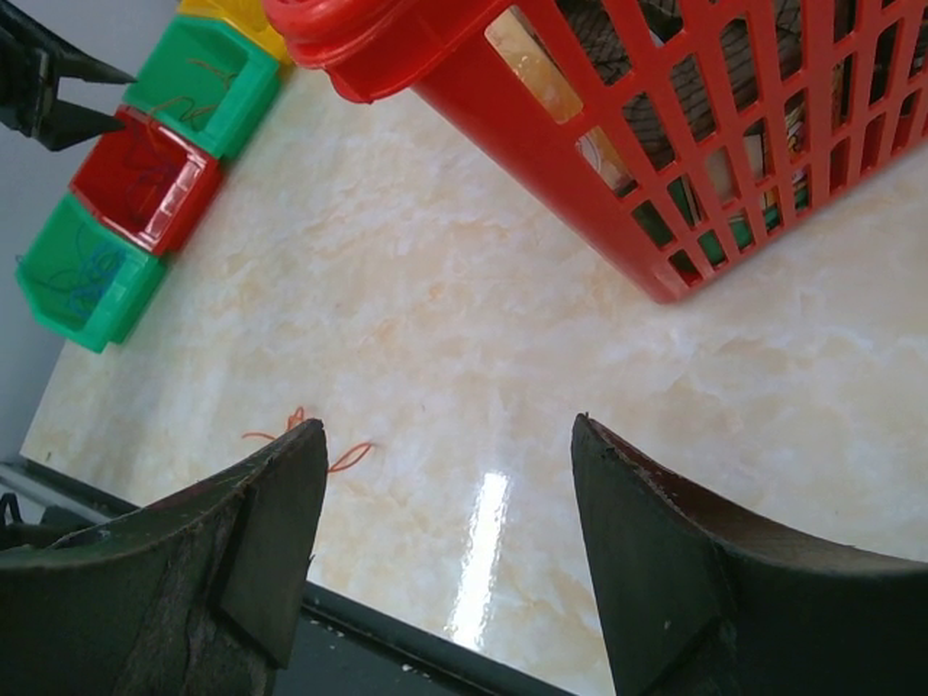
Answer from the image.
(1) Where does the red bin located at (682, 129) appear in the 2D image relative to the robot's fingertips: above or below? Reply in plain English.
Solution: The red bin located at (682, 129) appears above the robot's fingertips in the 2D image.
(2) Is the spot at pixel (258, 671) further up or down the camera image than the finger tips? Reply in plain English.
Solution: The spot at pixel (258, 671) is further down in the camera image.
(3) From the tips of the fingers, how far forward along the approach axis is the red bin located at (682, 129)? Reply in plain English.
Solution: Close to 88mm.
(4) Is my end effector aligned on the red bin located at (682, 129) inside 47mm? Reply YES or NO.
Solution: NO
